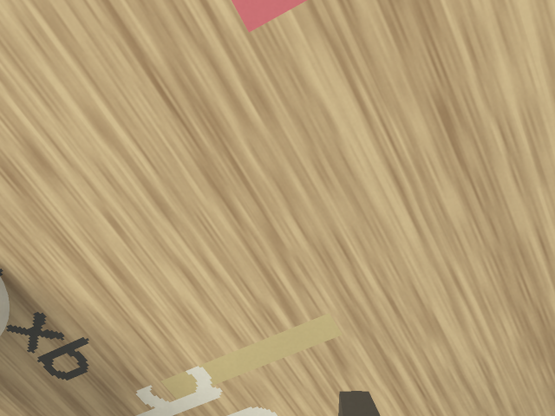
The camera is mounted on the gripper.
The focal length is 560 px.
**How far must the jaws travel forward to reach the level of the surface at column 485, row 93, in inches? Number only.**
1.2

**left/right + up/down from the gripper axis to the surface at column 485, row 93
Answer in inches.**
2.5 to the right, then 1.5 up

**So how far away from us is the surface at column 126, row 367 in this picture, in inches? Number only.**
4.7

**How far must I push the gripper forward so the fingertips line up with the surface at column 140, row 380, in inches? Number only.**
1.3

